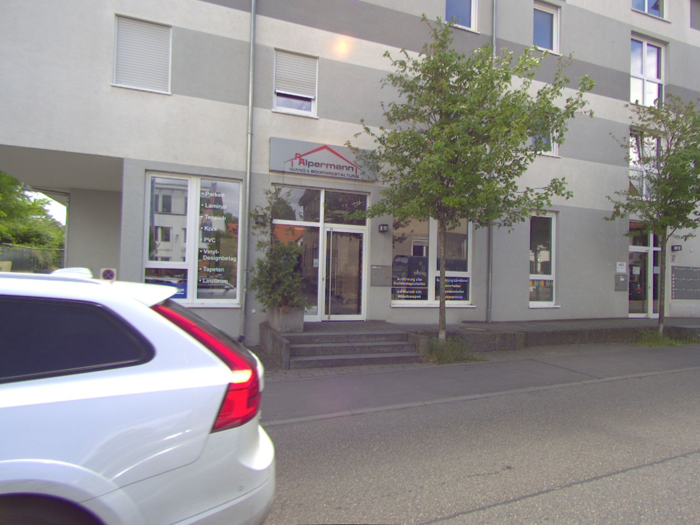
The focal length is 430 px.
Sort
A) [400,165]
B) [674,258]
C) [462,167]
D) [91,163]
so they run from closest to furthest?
[462,167] < [400,165] < [91,163] < [674,258]

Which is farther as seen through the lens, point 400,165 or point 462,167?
point 400,165

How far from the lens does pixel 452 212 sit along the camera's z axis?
351 inches

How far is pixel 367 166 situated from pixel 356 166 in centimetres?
139

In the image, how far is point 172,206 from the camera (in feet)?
29.2

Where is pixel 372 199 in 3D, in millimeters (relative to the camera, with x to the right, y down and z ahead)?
(535, -1458, 10325)

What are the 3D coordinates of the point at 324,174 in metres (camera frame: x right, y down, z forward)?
(-0.59, -1.94, 9.90)

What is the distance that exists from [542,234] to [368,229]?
6.37 meters

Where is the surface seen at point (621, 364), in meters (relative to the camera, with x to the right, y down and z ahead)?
(4.94, 1.79, 7.82)

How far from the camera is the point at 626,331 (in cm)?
1114

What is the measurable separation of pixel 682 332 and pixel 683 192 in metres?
3.70

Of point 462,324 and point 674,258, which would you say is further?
point 674,258

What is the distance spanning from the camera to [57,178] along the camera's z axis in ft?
35.1

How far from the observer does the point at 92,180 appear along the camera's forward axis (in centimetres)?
1085

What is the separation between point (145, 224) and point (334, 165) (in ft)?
13.7

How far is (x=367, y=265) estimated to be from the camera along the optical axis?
33.5ft

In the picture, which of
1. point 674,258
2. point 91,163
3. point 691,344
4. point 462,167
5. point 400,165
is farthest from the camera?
point 674,258

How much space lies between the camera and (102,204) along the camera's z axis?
465 inches

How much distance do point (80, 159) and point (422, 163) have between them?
699 cm

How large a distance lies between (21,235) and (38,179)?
929 inches

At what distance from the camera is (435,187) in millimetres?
7949

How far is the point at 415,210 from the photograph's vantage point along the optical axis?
852 cm

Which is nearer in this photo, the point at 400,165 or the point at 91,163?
the point at 400,165
